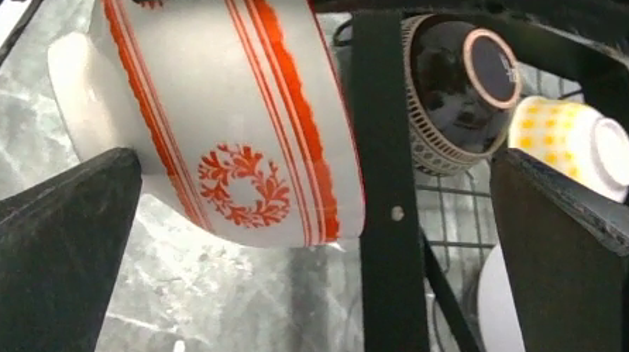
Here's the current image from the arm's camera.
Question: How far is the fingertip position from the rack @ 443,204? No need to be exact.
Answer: about 31 cm

